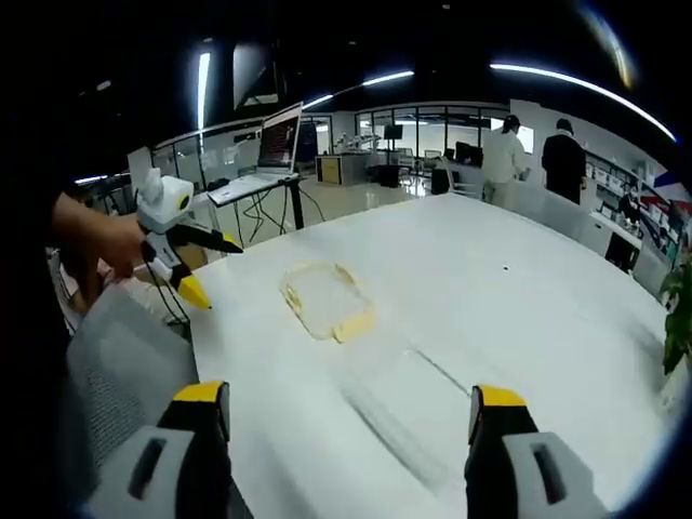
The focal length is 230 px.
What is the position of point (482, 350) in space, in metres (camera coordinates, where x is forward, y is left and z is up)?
(0.257, -0.183, -0.098)

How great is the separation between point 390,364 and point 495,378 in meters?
0.139

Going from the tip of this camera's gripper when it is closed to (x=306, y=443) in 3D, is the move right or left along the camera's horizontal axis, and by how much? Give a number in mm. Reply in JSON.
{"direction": "left", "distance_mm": 51}

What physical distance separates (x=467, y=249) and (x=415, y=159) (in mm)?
4990

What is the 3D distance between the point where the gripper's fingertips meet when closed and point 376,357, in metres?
0.151

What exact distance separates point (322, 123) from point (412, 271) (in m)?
6.406

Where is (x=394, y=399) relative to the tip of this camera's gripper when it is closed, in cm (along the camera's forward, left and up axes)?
(9.2, -4.0, -7.7)

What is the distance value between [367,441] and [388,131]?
16.197ft

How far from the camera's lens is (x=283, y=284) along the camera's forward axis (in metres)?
0.415

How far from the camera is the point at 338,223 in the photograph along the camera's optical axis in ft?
2.224

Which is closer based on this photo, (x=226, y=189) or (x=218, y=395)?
(x=218, y=395)

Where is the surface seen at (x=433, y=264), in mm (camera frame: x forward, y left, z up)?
(450, -179, 29)

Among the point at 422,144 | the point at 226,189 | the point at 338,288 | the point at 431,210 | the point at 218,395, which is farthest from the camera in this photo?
the point at 422,144

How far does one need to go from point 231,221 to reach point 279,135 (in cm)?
264.5

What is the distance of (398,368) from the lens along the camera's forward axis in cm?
25.4

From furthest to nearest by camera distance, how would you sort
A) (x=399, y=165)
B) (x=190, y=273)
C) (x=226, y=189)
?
(x=399, y=165) → (x=226, y=189) → (x=190, y=273)

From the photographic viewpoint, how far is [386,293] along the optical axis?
0.377 m

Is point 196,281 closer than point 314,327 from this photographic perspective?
Yes

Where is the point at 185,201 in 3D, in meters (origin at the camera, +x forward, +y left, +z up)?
(0.241, 0.220, 0.105)

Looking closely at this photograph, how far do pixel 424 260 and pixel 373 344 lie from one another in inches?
9.93

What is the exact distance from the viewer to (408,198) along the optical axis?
12.148 feet

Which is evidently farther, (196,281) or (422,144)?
(422,144)

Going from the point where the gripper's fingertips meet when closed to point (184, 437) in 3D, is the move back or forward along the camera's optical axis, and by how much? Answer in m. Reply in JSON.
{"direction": "back", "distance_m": 0.075}

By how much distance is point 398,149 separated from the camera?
4.669m

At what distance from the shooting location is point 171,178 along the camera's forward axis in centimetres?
22.0

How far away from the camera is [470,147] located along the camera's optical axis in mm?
3583

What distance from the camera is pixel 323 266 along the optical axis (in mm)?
462
